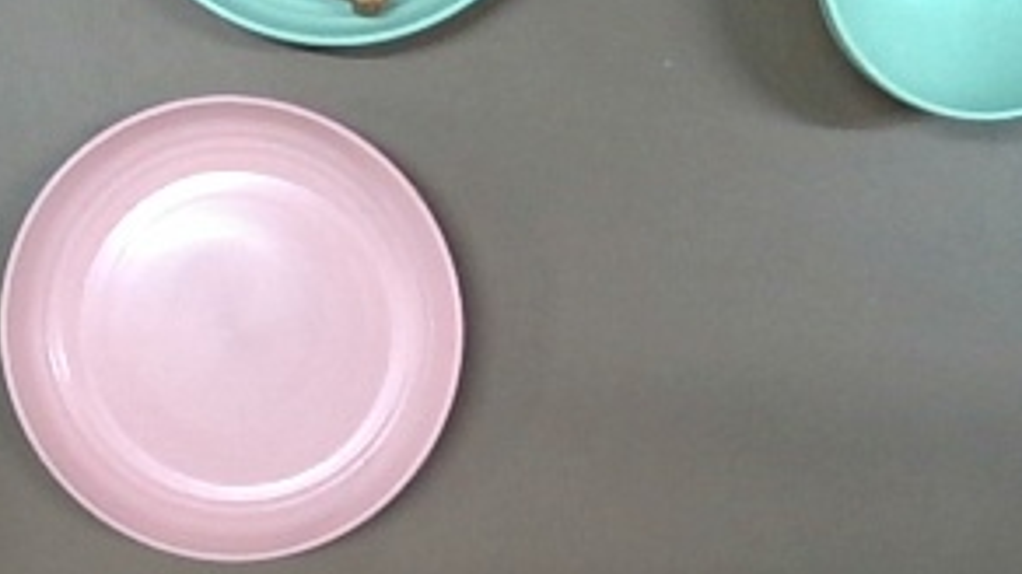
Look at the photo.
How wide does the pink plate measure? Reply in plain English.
Looks like 19.9 centimetres.
